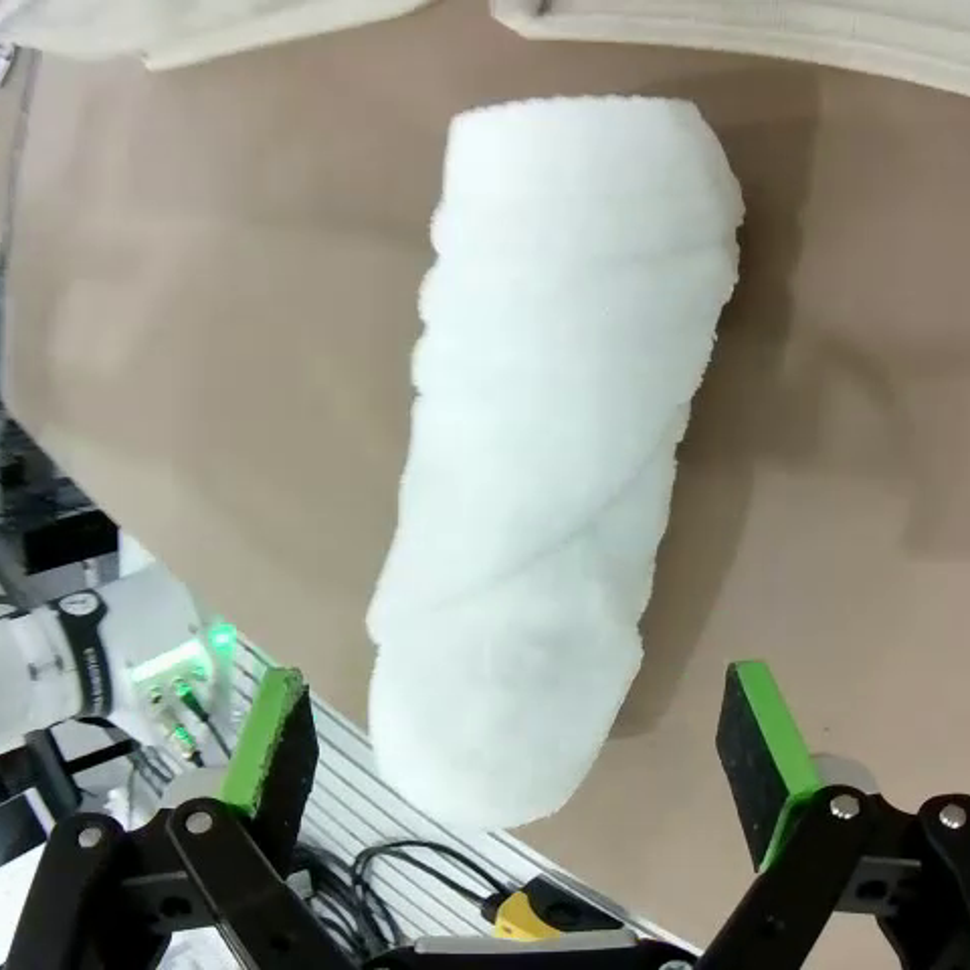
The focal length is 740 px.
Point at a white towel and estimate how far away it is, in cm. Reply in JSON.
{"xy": [578, 283], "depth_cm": 15.4}
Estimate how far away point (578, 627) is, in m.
0.183
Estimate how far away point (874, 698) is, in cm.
20.2
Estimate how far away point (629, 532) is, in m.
0.179
